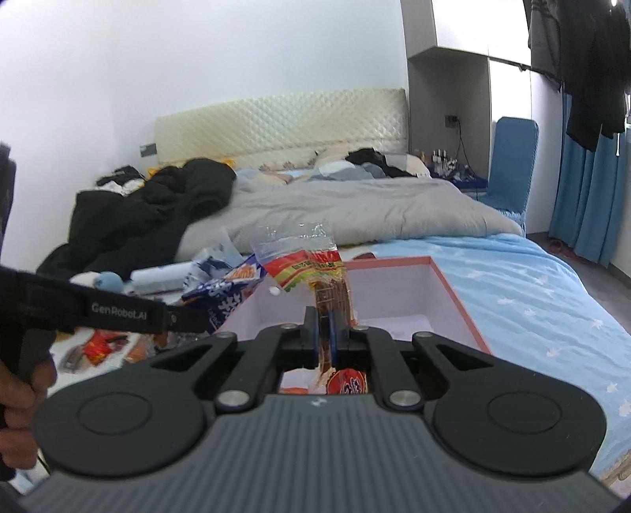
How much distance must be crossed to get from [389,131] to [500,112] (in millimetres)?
787

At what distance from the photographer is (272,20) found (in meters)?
1.610

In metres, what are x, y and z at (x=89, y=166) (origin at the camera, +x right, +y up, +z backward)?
(-1.681, 0.568, -1.582)

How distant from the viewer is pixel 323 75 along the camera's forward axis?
179.6cm

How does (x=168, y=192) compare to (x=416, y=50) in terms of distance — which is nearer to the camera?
(x=168, y=192)

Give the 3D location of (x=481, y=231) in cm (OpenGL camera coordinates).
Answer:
(45.1, 3.8, -73.0)

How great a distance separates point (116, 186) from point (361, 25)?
82.36 inches

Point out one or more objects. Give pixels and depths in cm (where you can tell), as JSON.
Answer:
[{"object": "clear-topped brown snack packet", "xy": [316, 272]}, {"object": "bed", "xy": [532, 284], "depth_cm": 52.3}, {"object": "pink-rimmed box", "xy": [441, 302], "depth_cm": 39.9}]

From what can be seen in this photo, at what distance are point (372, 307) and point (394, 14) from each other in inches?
84.34

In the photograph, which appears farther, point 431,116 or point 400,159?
point 431,116

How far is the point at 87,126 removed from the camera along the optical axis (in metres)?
1.496

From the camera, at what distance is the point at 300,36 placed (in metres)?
1.670

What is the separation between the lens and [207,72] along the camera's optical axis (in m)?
1.742

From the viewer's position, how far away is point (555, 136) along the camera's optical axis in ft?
4.902

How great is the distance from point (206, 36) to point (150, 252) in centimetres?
183.7

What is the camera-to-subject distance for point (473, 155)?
1737 mm

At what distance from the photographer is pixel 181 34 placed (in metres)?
1.598

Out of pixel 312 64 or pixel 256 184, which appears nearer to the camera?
pixel 256 184
